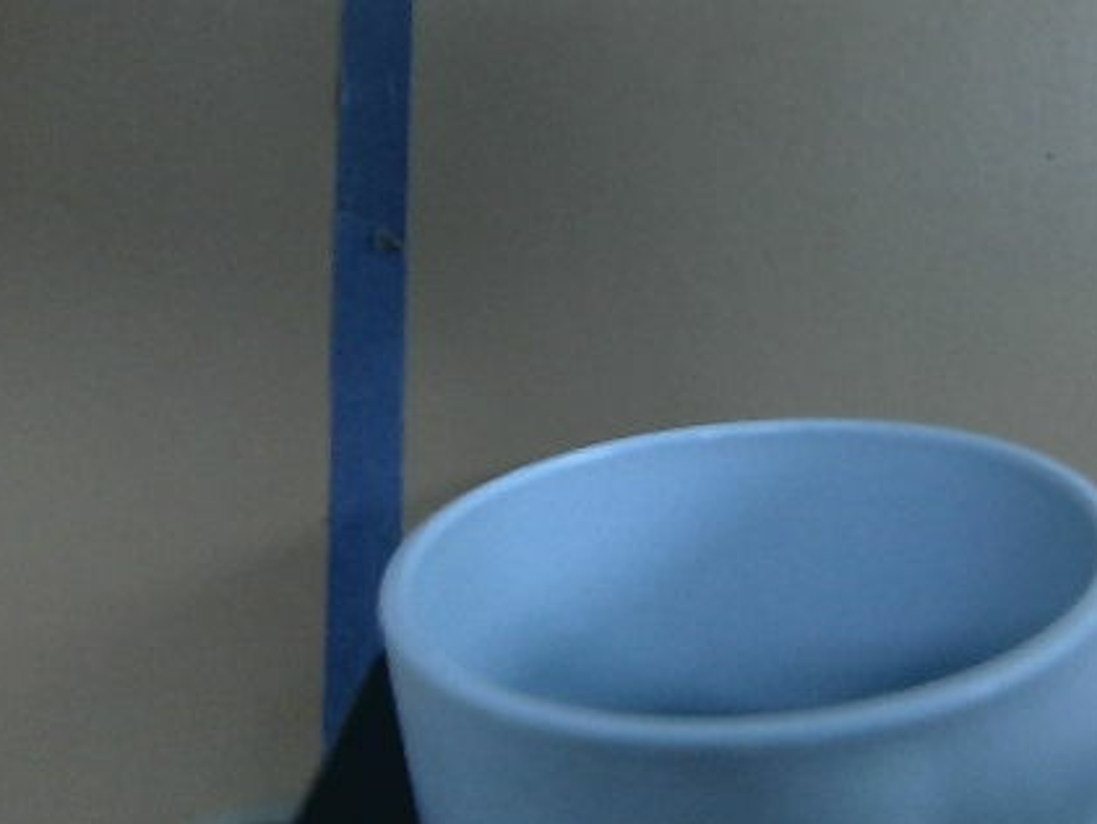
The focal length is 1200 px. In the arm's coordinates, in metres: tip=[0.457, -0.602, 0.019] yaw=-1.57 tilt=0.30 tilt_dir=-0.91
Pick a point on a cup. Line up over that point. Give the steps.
Cup: at (767, 647)
Going straight down, the gripper lands at: (751, 695)
Gap right in the picture ≈ 0.006 m
Gap up in the picture ≈ 0.003 m
Picture right, in the arm's axes = (cos(yaw), sin(yaw)) = (cos(-1.57), sin(-1.57)) = (0.001, -1.000)
Picture up, in the arm's axes = (-sin(yaw), cos(yaw)) = (1.000, 0.001)
Move = gap right × picture right + gap up × picture up = 0.006 × (0.001, -1.000) + 0.003 × (1.000, 0.001) = (0.003, -0.006) m
Target = tip + move = (0.457, -0.602) + (0.003, -0.006) = (0.460, -0.608) m
Length of the move = √(0.003² + (-0.006)²) = 0.007 m
Lined up already (within 0.02 m)? 0.007 < 0.02, so yes
